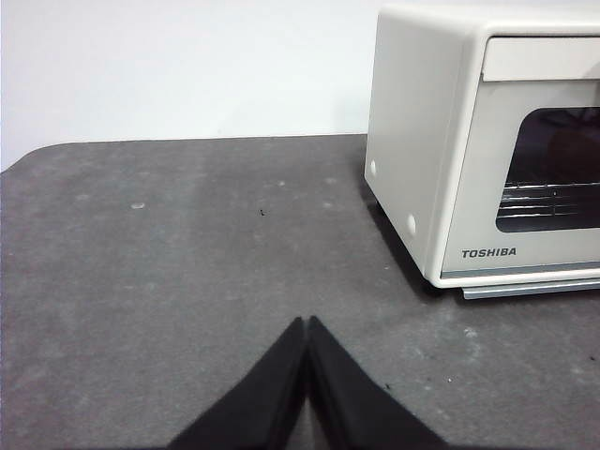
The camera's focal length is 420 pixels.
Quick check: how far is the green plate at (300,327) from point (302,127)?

This image doesn't seem to have a green plate in it.

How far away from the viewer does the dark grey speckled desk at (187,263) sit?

Approx. 15.7 inches.

